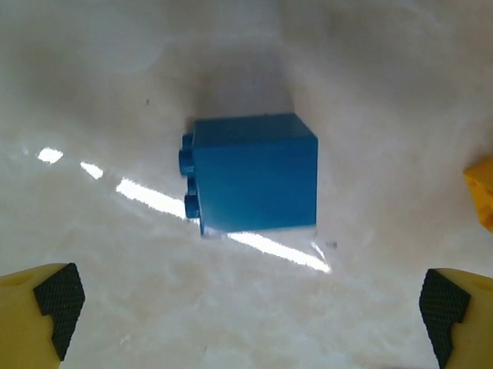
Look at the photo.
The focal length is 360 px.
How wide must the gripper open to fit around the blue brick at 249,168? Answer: ~45mm
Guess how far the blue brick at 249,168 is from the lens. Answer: ~109mm
